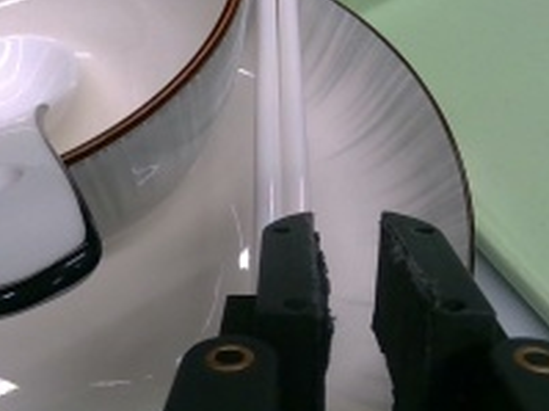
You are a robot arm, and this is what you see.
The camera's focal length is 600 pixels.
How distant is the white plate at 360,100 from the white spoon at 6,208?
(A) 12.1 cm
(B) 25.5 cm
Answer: (A)
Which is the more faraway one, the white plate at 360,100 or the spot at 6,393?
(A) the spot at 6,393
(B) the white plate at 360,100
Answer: (B)
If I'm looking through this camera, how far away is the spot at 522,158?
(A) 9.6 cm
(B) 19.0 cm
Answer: (B)
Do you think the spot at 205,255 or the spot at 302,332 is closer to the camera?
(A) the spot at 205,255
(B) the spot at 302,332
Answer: (B)
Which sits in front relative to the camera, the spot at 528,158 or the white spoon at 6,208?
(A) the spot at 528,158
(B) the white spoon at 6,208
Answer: (B)
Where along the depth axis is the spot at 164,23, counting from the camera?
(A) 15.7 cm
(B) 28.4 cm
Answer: (A)
